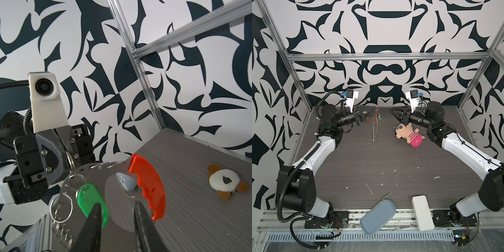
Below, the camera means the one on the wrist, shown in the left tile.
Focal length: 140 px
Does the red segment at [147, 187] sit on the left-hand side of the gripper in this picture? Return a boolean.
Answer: false
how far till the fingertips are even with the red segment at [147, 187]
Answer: 0.029 m
